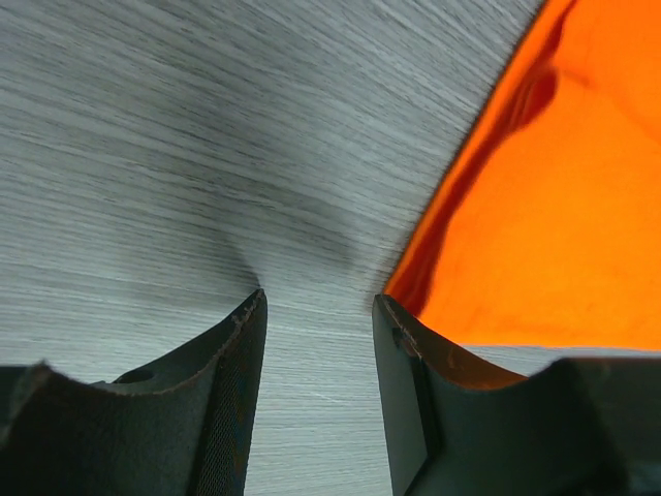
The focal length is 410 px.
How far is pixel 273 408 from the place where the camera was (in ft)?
0.625

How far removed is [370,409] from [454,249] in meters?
0.104

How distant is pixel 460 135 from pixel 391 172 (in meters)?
0.029

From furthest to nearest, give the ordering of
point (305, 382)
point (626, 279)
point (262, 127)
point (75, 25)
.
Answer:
point (626, 279) → point (305, 382) → point (262, 127) → point (75, 25)

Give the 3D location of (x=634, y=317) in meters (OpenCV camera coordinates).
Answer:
(0.216, 0.048, 0.286)

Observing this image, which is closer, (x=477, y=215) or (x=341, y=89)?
(x=341, y=89)

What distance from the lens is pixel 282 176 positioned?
12.8cm

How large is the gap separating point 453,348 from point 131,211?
0.313 feet

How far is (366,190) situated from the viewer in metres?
0.143

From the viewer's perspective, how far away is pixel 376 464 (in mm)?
262

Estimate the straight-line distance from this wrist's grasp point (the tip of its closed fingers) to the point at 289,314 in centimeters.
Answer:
2.0

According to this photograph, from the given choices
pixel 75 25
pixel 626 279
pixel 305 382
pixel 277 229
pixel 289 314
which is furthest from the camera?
pixel 626 279

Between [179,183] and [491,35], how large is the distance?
108 millimetres

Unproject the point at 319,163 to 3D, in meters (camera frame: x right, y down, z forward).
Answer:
(-0.004, -0.028, 0.131)

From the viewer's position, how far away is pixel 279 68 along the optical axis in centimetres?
11.1

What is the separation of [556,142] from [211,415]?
163 mm

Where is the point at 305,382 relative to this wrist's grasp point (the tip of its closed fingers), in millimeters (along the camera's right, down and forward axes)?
(-9, 43, 39)

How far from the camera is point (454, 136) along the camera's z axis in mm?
145

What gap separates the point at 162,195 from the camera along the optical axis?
0.118 m

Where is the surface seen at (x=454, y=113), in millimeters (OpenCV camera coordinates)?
(43, -47, 139)

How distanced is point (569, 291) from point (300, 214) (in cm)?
18.1

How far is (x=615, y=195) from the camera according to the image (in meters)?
0.199

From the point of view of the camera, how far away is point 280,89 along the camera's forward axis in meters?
0.114

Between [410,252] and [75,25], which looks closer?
[75,25]

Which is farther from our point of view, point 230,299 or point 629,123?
point 629,123

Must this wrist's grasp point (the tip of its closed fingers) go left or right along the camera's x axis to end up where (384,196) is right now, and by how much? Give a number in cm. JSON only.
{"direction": "right", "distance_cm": 2.3}

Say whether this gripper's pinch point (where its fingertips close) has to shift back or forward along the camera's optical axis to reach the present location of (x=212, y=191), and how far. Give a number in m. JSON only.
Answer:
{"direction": "back", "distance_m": 0.027}
